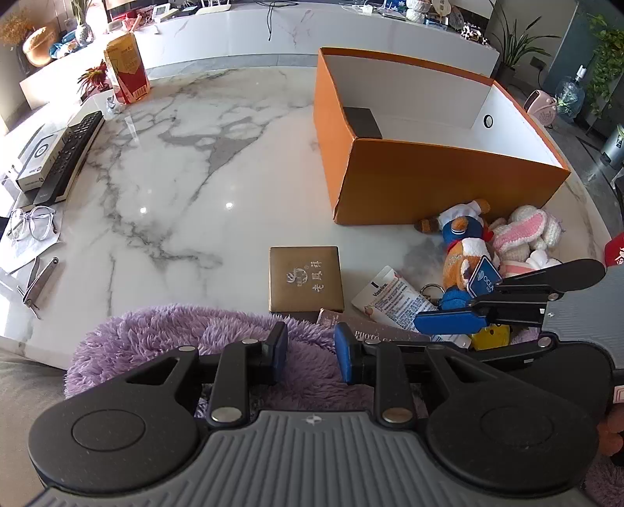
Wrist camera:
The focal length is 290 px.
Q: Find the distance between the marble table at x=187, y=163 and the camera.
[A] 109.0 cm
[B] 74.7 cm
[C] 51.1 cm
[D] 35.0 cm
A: [D]
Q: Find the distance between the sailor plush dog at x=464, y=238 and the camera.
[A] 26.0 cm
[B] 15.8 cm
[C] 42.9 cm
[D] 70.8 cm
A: [A]
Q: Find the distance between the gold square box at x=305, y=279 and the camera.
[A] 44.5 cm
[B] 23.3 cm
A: [B]
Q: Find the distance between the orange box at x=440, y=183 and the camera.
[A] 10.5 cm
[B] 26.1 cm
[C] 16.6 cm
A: [B]
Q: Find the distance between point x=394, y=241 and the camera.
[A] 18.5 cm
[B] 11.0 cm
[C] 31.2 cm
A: [C]
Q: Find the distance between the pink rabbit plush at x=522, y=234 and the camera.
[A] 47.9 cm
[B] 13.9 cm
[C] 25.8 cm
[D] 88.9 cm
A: [C]
